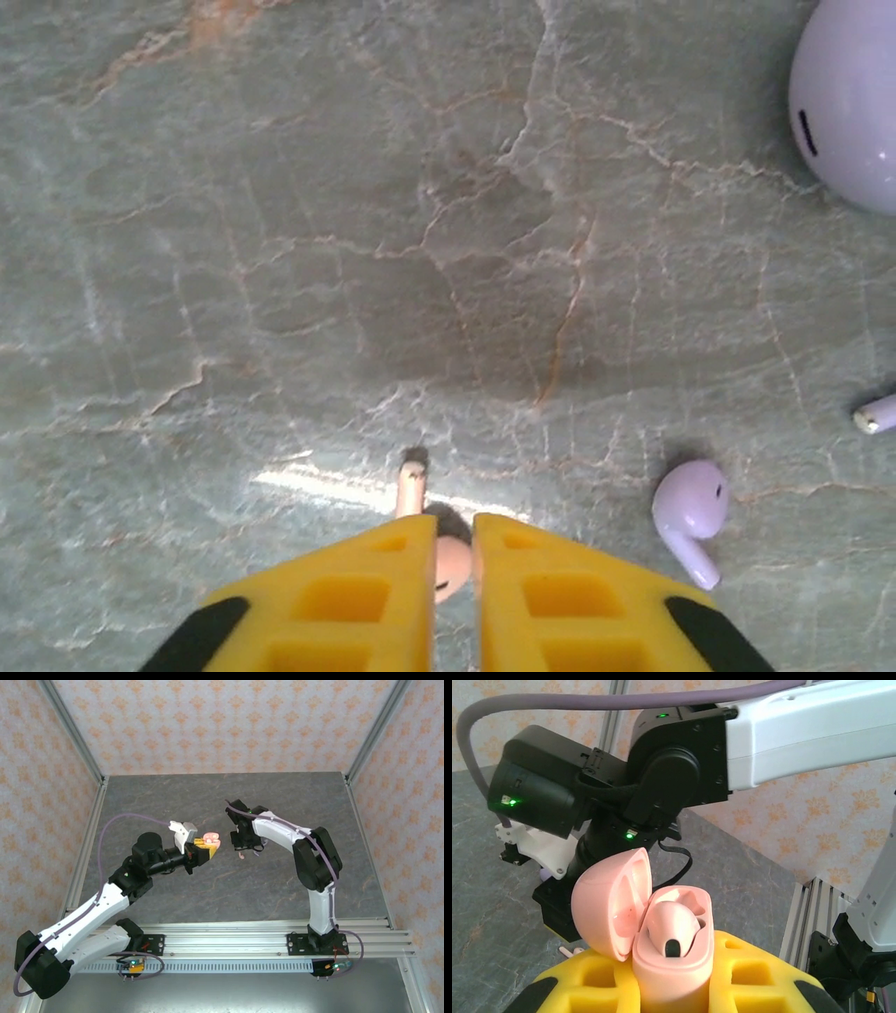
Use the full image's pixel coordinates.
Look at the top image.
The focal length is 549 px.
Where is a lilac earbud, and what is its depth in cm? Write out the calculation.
Location: (690, 511)
Edge pixels: (653, 518), (720, 526)
Size in the image = √((720 − 653)² + (526 − 518)²) = 67 px
True size ≈ 1.4 cm
Distance from the camera = focal length × true size / size in the image = 549 × 1.4 / 67 = 11.5 cm
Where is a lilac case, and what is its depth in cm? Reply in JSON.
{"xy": [855, 99], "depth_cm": 9.0}
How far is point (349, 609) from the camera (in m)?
0.072
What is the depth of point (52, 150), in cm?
11.3
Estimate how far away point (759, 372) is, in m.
0.119
